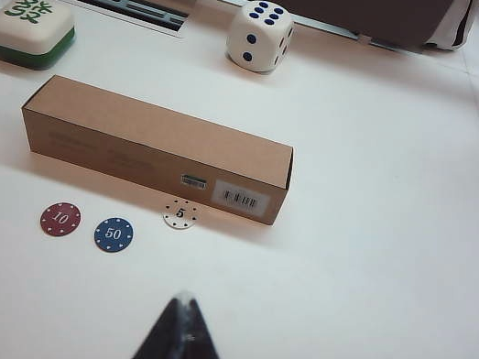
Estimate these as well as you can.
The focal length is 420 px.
- To put the rectangular box at pixel (157, 149) where the white-and-green case at pixel (31, 31) is, should it go right or left in the photo? Format: JSON
- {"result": "left"}
- Would the white die turn out too wide for fingers spreading to 200 millimeters? Format: JSON
- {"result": false}
- Direction in the image for moving the rectangular box at pixel (157, 149) to the white-and-green case at pixel (31, 31)? Answer up or down. Format: JSON
- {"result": "up"}
- Relative to the rectangular box at pixel (157, 149), is the white die on the left or the right in the image? Format: JSON
- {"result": "right"}
- Is the rectangular box at pixel (157, 149) too wide relative to a 46 millimeters gripper opening? Format: JSON
- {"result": true}
- The rectangular box at pixel (157, 149) stays where it is. Does the white die need to move up or down in the image to get there? Format: JSON
- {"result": "down"}
